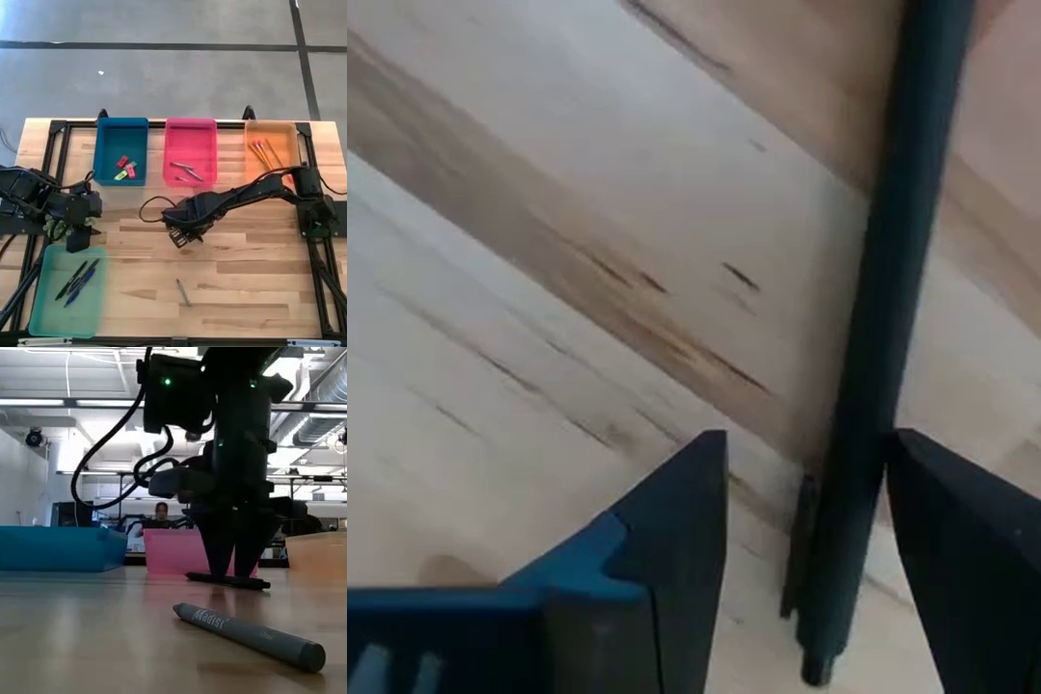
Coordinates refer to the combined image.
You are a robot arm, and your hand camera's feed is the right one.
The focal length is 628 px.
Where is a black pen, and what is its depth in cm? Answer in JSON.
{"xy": [887, 289], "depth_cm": 10.1}
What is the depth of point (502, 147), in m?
0.102
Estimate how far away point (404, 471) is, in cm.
12.0
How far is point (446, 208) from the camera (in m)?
0.105
